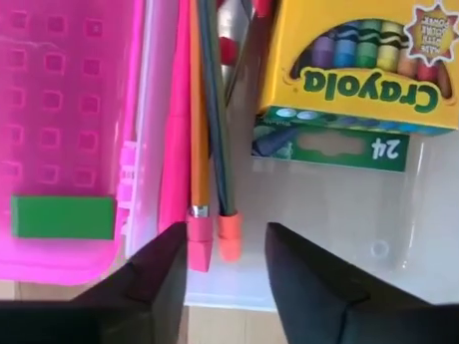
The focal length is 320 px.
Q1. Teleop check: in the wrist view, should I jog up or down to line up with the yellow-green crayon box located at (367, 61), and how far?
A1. For the arm to point straight at the yellow-green crayon box, its up/down shift in the gripper's own frame is 57 millimetres up.

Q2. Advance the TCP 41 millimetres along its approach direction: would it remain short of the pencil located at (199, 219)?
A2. no

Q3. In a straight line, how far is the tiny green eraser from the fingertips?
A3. Distance from the claw tips to the tiny green eraser is estimated at 88 millimetres.

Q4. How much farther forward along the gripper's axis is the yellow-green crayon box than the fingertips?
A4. In the pointing direction, the distance still to close between the jaws and the yellow-green crayon box is 27 millimetres.

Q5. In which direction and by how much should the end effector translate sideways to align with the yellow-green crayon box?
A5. The arm's lateral step to align the jaws with the yellow-green crayon box is 49 millimetres right.

